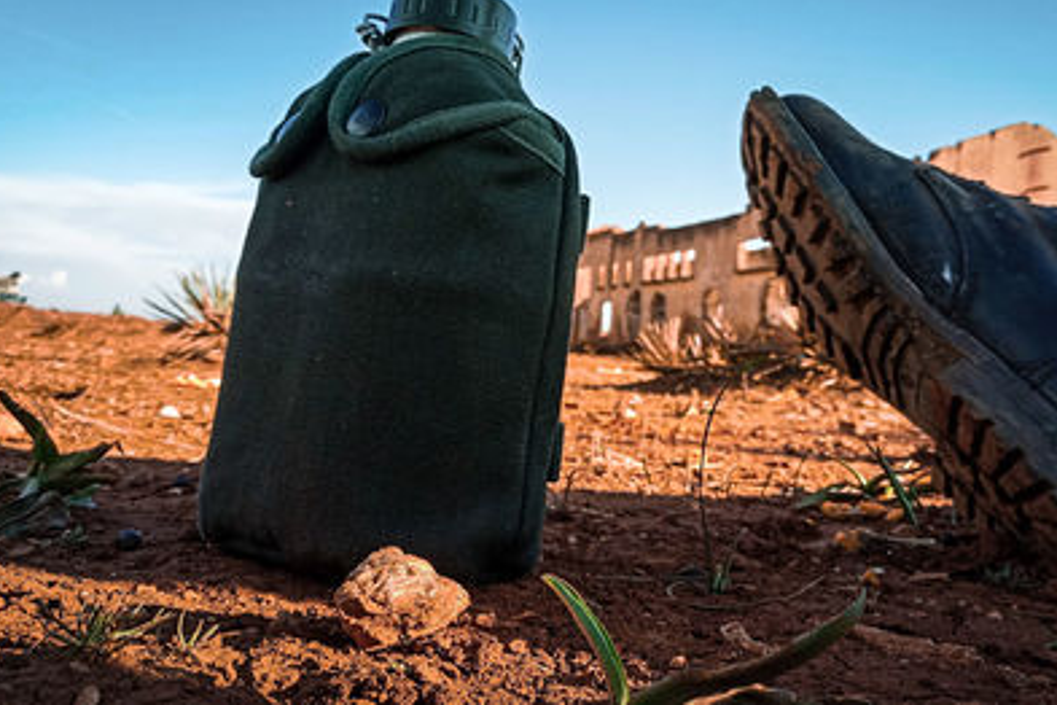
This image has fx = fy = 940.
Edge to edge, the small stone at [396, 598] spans 1.7 inches.
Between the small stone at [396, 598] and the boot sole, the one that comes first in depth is the small stone.
